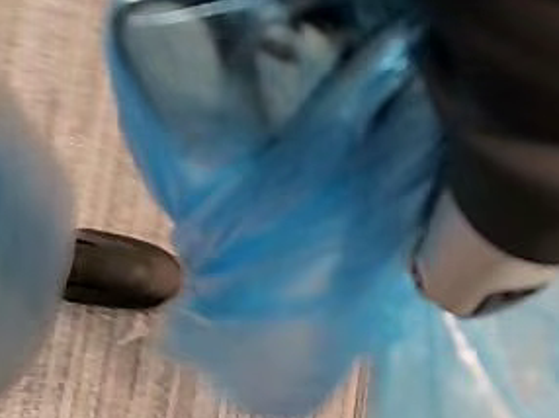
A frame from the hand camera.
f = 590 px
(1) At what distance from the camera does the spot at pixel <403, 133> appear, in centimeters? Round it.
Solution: Close to 9 centimeters.
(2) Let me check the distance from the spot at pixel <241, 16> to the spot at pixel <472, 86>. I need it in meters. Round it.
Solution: approx 0.04 meters
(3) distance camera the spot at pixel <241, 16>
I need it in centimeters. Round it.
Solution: 8 centimeters from the camera.
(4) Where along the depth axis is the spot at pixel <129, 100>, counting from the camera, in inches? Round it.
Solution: It's 4 inches away.
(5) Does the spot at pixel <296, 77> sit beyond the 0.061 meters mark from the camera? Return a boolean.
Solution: true
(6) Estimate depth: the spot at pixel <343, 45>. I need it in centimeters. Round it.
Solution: It's about 8 centimeters away.
